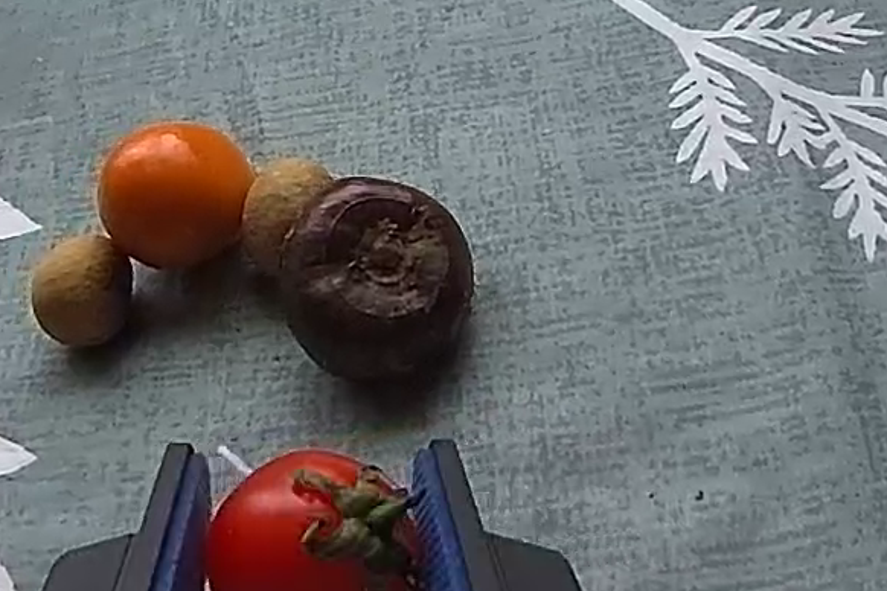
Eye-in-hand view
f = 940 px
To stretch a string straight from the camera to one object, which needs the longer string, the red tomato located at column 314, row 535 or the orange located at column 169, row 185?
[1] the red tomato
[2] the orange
[2] the orange
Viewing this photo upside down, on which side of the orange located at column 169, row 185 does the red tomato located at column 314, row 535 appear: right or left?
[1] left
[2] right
[1] left
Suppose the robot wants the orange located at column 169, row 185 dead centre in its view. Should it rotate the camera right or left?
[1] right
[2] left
[2] left
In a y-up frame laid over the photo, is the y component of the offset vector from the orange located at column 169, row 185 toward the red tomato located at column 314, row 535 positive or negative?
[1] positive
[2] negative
[2] negative
